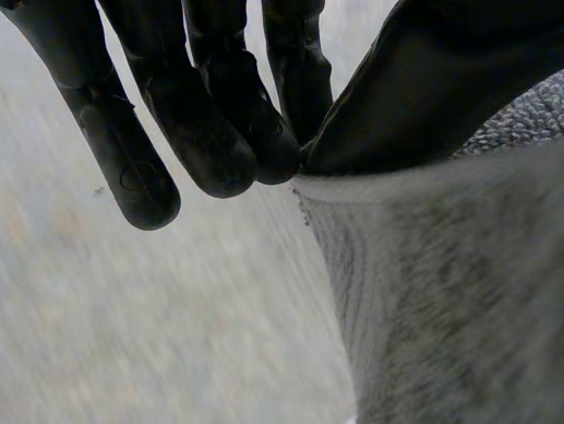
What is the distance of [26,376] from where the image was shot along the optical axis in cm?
46.6

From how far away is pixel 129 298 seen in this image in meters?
0.520

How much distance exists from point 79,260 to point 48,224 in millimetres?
56

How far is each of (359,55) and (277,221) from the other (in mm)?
325

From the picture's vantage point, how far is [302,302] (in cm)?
60.1

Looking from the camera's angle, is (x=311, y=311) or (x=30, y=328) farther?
(x=311, y=311)

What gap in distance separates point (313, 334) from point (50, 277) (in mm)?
346

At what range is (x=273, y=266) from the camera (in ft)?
1.953

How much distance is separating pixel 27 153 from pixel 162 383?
0.322m

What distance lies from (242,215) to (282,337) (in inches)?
6.86

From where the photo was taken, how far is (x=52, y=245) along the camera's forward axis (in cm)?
50.1

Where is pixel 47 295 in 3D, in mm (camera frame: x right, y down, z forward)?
(-272, 97, 489)

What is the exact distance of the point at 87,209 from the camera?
52.2cm

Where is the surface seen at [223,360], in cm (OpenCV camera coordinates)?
(-7.6, 19.1, 54.7)

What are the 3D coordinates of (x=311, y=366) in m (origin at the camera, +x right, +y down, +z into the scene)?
(0.041, 0.214, 0.588)

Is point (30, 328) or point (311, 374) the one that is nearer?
point (30, 328)

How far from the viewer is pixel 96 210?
1.725 feet

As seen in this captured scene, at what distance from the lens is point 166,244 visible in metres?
0.549

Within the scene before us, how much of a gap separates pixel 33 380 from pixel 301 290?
0.344 metres

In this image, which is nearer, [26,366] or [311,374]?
[26,366]

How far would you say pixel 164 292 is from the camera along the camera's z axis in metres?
0.536
